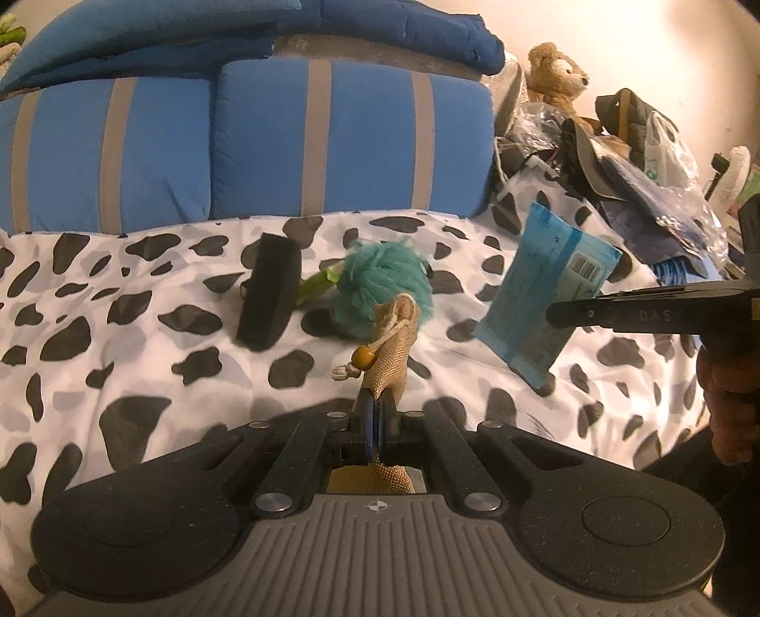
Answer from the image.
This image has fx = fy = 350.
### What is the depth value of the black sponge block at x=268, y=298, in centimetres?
Its depth is about 37.8 centimetres.

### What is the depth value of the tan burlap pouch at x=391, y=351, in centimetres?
Its depth is about 15.3 centimetres.

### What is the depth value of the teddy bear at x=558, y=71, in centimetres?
Its depth is about 76.7 centimetres.

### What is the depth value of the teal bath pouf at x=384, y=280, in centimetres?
Its depth is about 37.4 centimetres.

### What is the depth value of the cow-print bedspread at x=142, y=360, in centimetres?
Its depth is about 32.5 centimetres.

